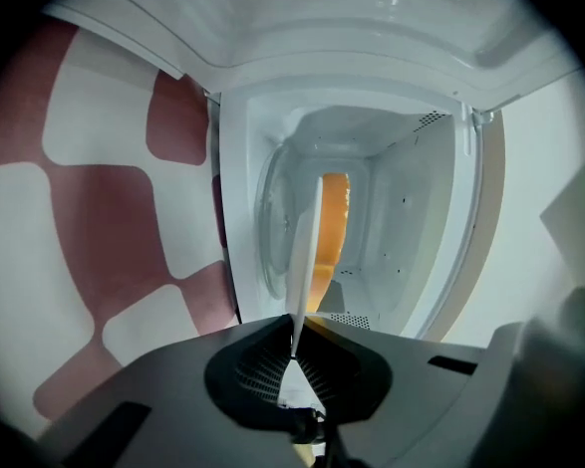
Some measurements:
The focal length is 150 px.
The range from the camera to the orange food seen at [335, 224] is 94 millimetres.
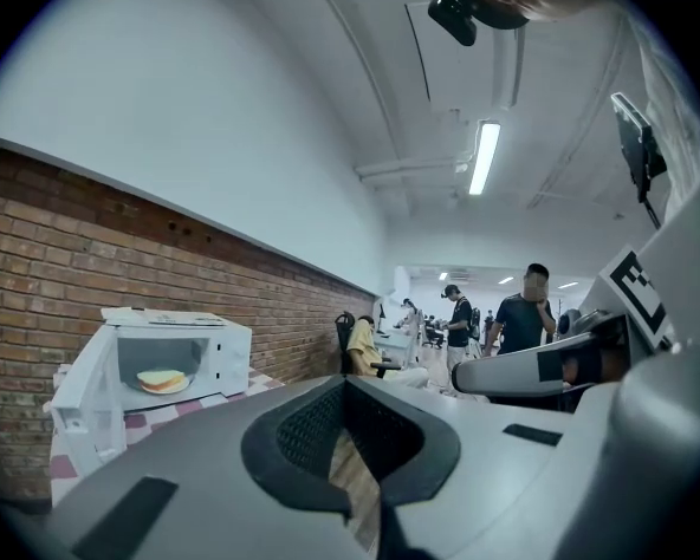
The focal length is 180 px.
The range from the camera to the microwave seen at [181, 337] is 379 millimetres.
